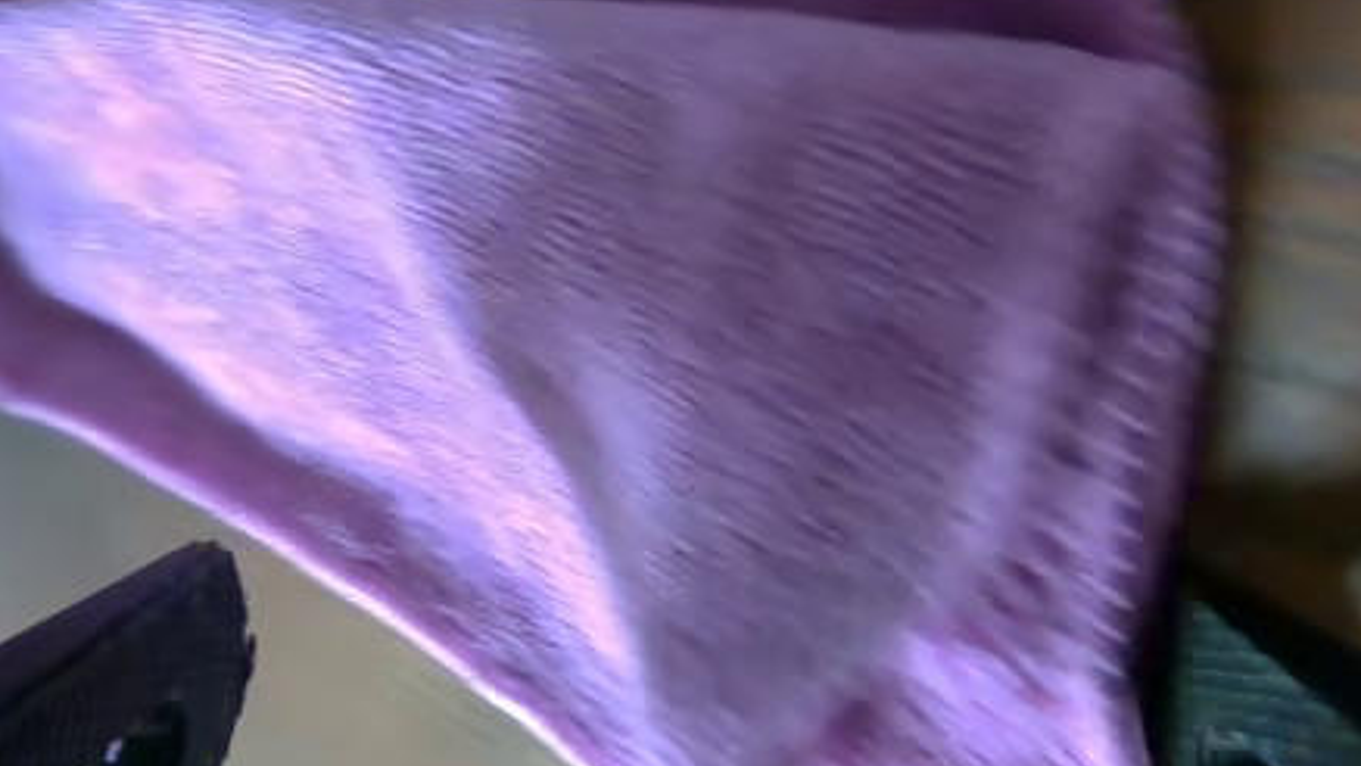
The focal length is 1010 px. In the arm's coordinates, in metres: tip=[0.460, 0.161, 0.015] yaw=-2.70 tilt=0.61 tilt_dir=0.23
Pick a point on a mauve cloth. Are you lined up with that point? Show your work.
Mauve cloth: at (587, 222)
Spot straight below the gripper: (735, 582)
Gap right in the picture ≈ -0.019 m
Gap up in the picture ≈ 0.034 m
Picture right, in the arm's axes = (cos(yaw), sin(yaw)) = (cos(-2.70), sin(-2.70)) = (-0.904, -0.427)
Picture up, in the arm's axes = (-sin(yaw), cos(yaw)) = (0.427, -0.904)
Move = gap right * picture right + gap up * picture up = -0.019 * (-0.904, -0.427) + 0.034 * (0.427, -0.904) = (0.032, -0.023) m
New position = tip + move = (0.460, 0.161) + (0.032, -0.023) = (0.492, 0.138) m
Distance to move = sqrt(0.032^2 + (-0.023)^2) = 0.039 m
Lined up (within 0.02 m)? 0.039 >= 0.02, so no
